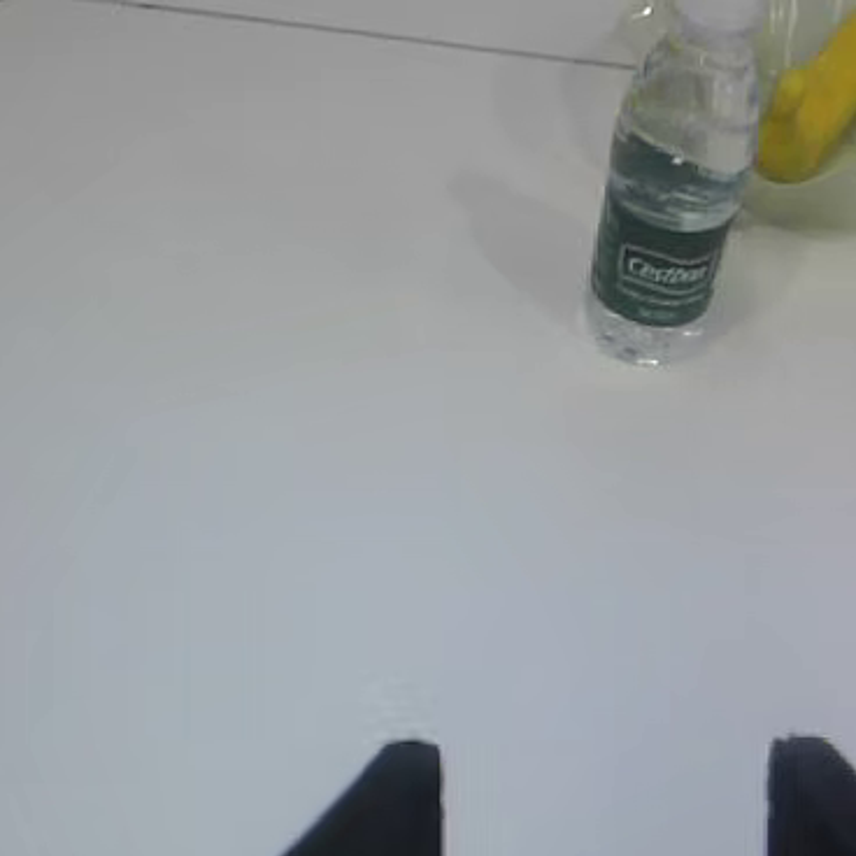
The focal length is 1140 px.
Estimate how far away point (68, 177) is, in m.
0.558
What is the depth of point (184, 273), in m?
0.528
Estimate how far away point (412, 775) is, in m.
0.108
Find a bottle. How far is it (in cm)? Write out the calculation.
Location: (687, 122)
Edges: (610, 167), (743, 189)
Size in the image = sqrt((743 - 610)^2 + (189 - 167)^2) = 135 px
Physical size ≈ 5.5 cm
Depth = focal length * physical size / size in the image = 1140 * 5.5 / 135 = 46.4 cm
